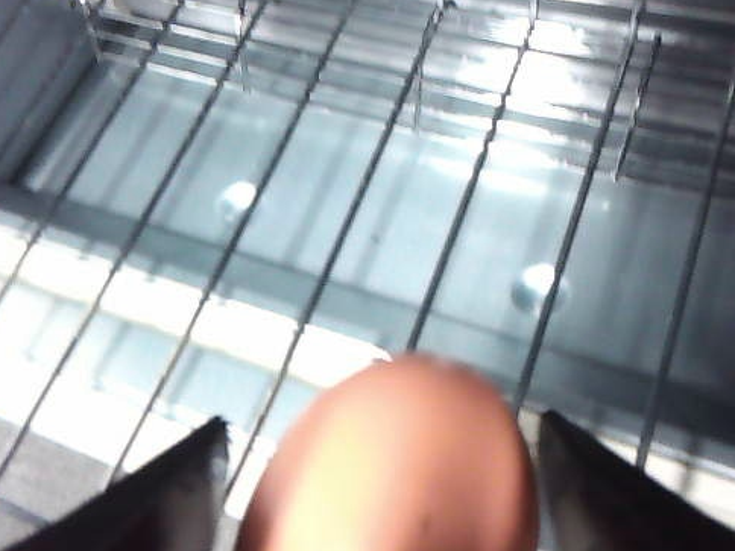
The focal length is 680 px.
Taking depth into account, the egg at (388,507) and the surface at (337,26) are 6.7 inches apart.
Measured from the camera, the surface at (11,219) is 8.6 inches away.
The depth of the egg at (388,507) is 3.9 inches.
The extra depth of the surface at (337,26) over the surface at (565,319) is 1.2 inches.
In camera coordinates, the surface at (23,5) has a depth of 8.9 inches.
